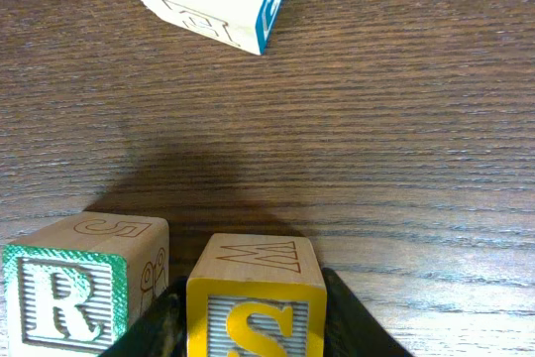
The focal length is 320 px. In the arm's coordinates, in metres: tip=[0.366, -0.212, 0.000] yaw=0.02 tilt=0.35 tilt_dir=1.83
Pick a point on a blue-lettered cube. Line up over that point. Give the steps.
Blue-lettered cube: pixel (236, 21)
Where the gripper would land: (242, 292)
Error right in the image ≈ 0.000 m
Error up in the image ≈ 0.069 m
Image right, in the arm's axes = (cos(yaw), sin(yaw)) = (cos(0.02), sin(0.02)) = (1.000, 0.020)
Image up, in the arm's axes = (-sin(yaw), cos(yaw)) = (-0.020, 1.000)
Move = error right * image right + error up * image up = 0.000 * (1.000, 0.020) + 0.069 * (-0.020, 1.000) = (-0.001, 0.069) m
Target = tip + move = (0.366, -0.212) + (-0.001, 0.069) = (0.365, -0.143) m
Length of the move = sqrt((-0.001)^2 + 0.069^2) = 0.069 m
Already lined up (within 0.02 m)? 0.069 >= 0.02, so no
